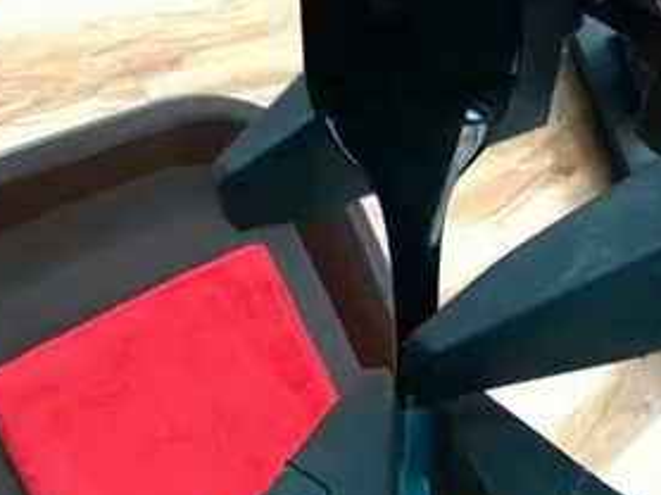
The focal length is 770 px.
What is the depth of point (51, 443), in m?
0.247
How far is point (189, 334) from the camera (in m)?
0.278
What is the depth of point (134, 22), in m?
0.295
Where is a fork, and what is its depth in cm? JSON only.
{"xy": [410, 36], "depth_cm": 8.8}
